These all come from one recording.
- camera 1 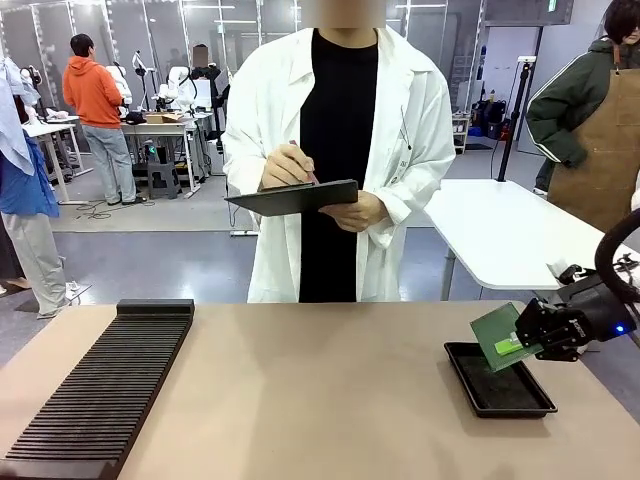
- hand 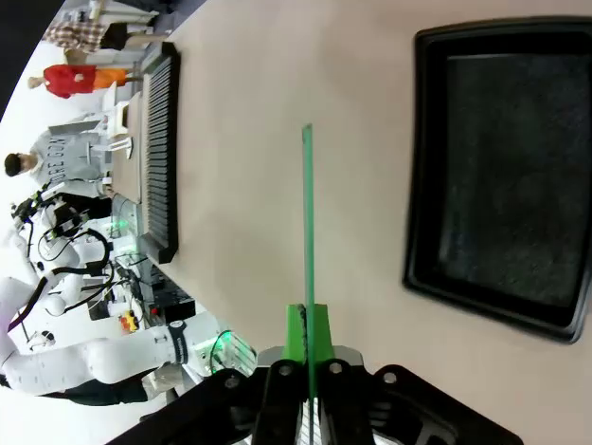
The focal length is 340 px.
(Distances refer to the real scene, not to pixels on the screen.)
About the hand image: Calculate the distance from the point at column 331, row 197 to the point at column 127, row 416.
approx. 375.3cm
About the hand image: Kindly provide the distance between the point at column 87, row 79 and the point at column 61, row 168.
approx. 206.7cm
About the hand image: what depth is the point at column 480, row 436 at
approx. 7.1cm
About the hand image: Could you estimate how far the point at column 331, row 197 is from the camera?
approx. 34.3cm
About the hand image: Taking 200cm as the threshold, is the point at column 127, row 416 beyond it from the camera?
yep
